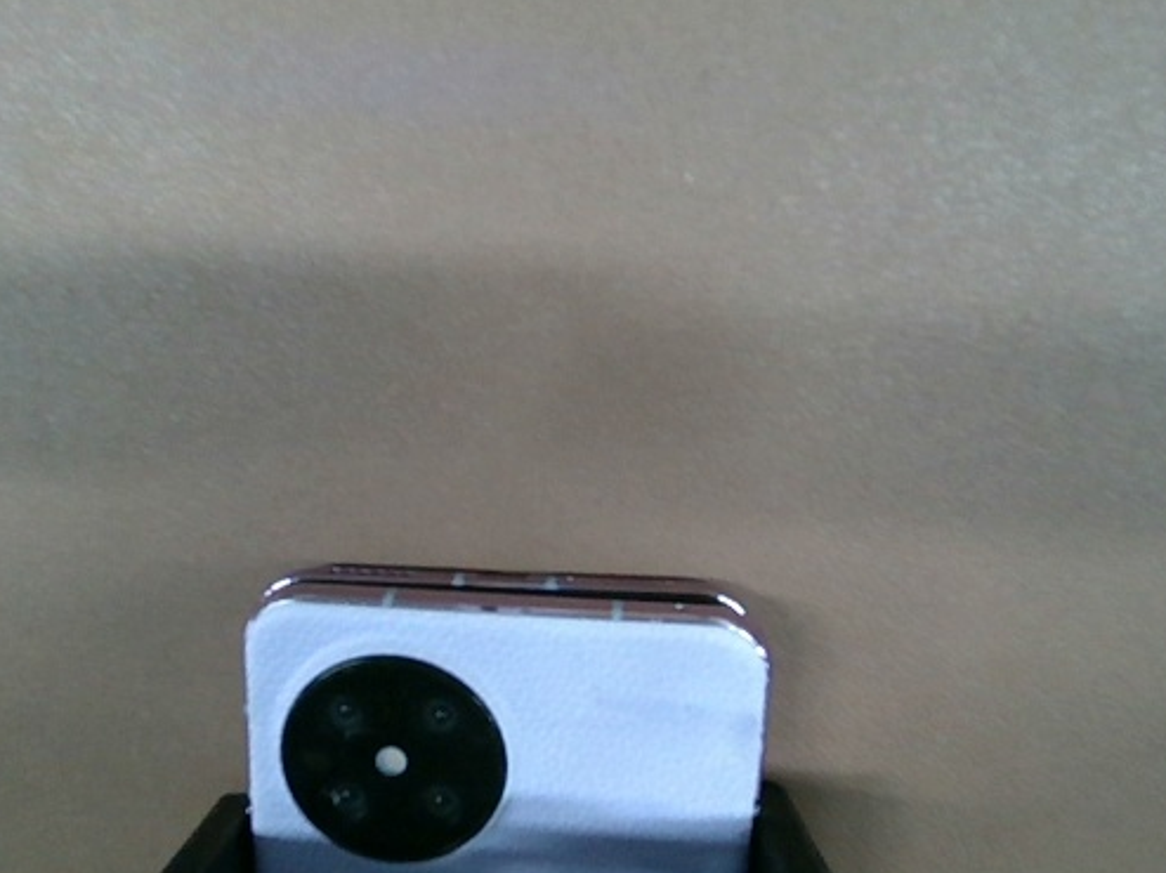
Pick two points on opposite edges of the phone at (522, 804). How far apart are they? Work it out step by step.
Actual span: about 6.9 cm
Edge pixels: (253, 804), (754, 804)
Apparent span = 754 - 253 = 501 px
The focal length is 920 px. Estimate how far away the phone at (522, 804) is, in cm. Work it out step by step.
Depth = focal length * actual span / apparent span = 920 * 6.9 / 501 = 12.7 cm
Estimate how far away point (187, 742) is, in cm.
14.4
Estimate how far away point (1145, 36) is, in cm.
11.3
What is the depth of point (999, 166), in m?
0.118
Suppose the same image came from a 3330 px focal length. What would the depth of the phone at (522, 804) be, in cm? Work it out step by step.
Depth = focal length * actual span / apparent span = 3330 * 6.9 / 501 = 45.9 cm
